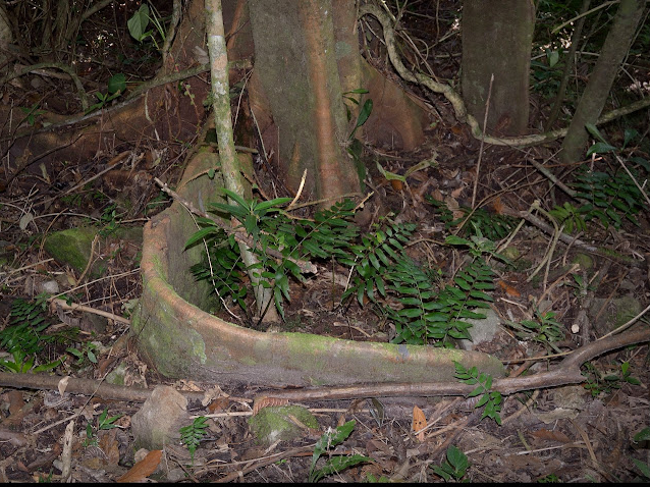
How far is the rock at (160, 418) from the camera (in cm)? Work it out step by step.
Endpoints: (160, 385), (160, 449)
Physical size ≈ 28.4 cm
Apparent size = 449 − 385 = 64 px
Focal length ≈ 560 px
Depth = focal length × physical size ÷ apparent size = 560 × 28.4 ÷ 64 = 248.5 cm
